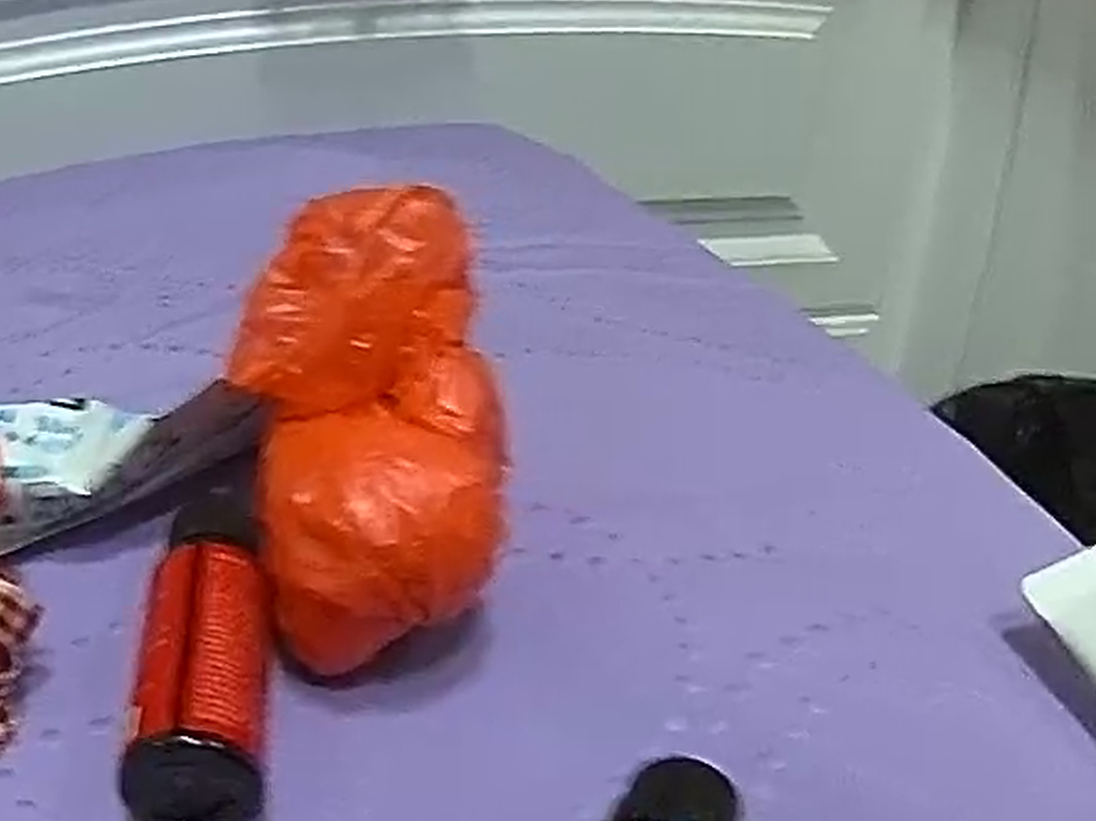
Can the hand, opened 20 millimeters, get around the orange plastic bag seen at (382, 473)?
no
what is distance of the small dark bottle seen at (207, 622) to the camera
I need it in millimetres.
187
please estimate depth for the orange plastic bag seen at (382, 473)
I need it in millimetres.
188
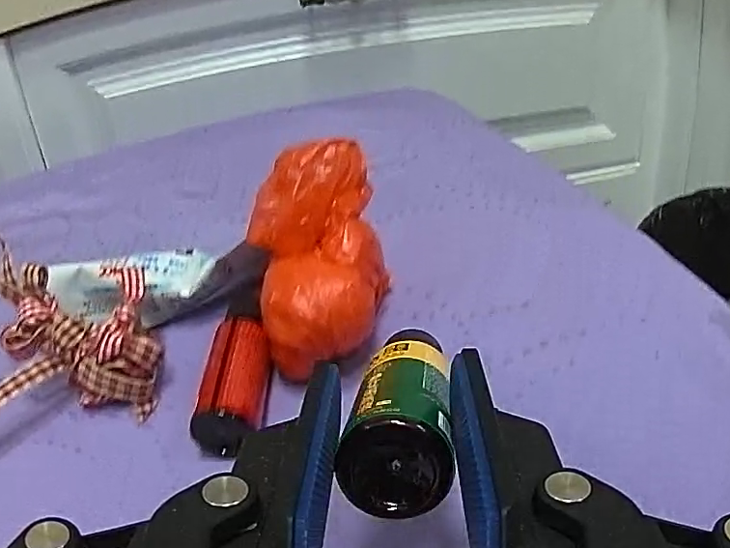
what is distance of the red checked ribbon seen at (114, 359) to the camera
I need it in millimetres.
203
please estimate depth for the orange plastic bag seen at (323, 289)
I need it in millimetres.
203
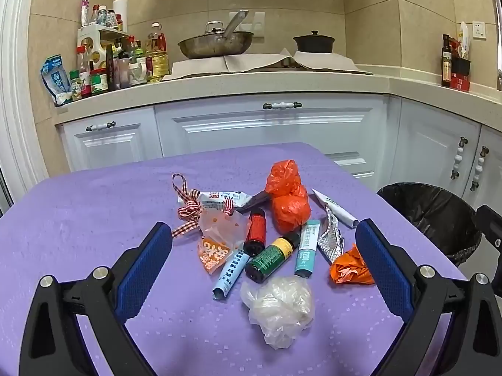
what is distance of the black pot seen at (312, 43) to the camera
I need it in millimetres.
856
please estimate depth for the orange plastic bag seen at (291, 210)
I need it in millimetres.
251
